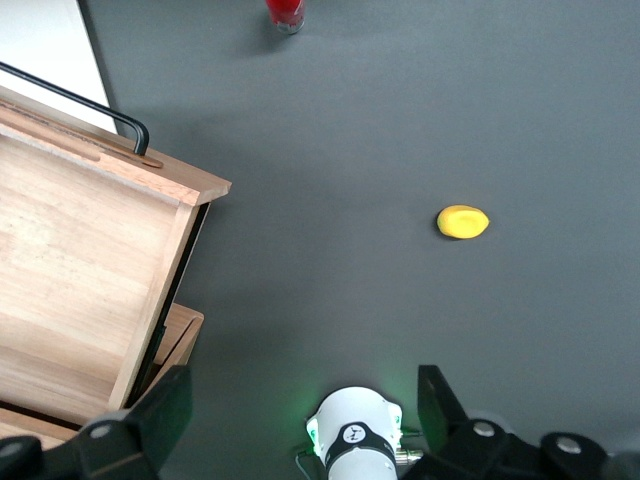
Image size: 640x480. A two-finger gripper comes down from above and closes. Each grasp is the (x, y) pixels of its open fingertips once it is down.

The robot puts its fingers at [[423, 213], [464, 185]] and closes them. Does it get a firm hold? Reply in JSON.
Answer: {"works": false, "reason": "misses"}

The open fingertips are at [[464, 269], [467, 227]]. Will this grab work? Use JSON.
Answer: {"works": false, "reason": "finger_hits_object"}

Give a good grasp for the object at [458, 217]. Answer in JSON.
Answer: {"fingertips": [[458, 239], [460, 200]]}

